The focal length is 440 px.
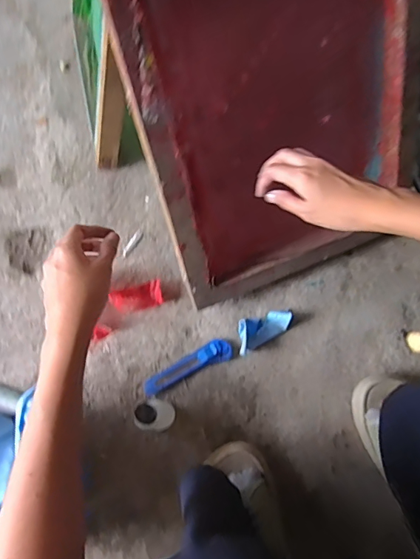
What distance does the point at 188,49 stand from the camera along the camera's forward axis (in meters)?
0.451

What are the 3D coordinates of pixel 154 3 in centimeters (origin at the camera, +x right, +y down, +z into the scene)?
(-5.5, -27.4, 41.1)

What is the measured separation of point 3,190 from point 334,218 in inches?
23.69

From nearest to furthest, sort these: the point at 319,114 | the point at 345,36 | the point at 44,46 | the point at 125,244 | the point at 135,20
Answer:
the point at 135,20 → the point at 345,36 → the point at 319,114 → the point at 125,244 → the point at 44,46

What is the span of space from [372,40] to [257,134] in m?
0.180

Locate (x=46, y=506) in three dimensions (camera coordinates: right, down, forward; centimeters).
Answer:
(-10.3, 14.2, 28.8)

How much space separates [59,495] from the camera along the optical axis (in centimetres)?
30.1

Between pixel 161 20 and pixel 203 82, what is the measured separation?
3.14 inches

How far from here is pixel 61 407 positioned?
317 millimetres

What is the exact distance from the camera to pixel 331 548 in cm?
57.4

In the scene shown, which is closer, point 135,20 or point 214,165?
point 135,20

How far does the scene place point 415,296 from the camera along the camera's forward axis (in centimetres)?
68.0

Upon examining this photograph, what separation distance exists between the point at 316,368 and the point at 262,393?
0.087 metres

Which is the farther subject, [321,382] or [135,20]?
[321,382]

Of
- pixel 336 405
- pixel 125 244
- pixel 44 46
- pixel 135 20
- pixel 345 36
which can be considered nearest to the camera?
pixel 135 20

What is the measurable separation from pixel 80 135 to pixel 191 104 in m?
0.359

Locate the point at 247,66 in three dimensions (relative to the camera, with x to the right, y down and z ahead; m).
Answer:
(0.043, -0.246, 0.486)

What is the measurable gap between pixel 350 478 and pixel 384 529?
6.5cm

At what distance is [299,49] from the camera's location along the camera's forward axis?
0.494 m

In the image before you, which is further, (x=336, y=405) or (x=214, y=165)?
(x=336, y=405)

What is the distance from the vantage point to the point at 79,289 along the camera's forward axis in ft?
1.198

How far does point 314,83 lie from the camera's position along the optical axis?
0.533 meters

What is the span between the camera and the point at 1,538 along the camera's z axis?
0.281 m
